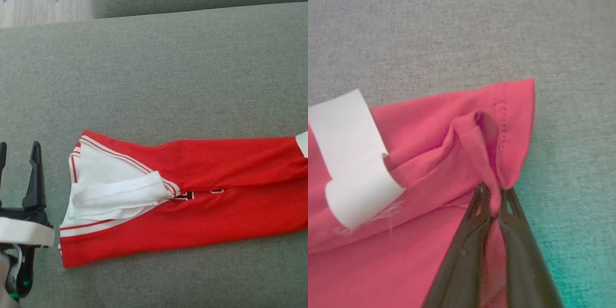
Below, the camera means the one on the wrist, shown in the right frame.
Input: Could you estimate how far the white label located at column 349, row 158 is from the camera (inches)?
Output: Estimated at 3.6 inches.
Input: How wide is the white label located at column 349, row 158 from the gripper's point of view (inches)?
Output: Somewhere near 1.0 inches.
